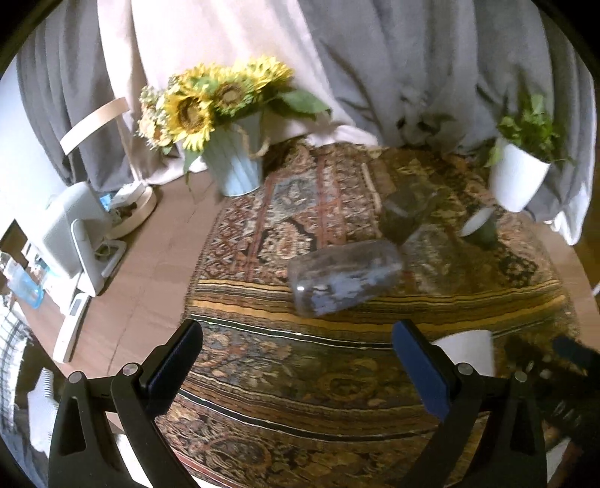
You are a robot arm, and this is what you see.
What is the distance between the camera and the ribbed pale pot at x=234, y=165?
About 15.5 in.

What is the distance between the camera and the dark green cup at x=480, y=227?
About 10.2 in.

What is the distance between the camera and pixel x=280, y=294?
About 11.4 in.

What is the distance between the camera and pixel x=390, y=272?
About 9.2 in.

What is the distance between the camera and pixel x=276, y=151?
About 20.2 in.

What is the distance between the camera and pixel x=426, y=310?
About 9.7 in.

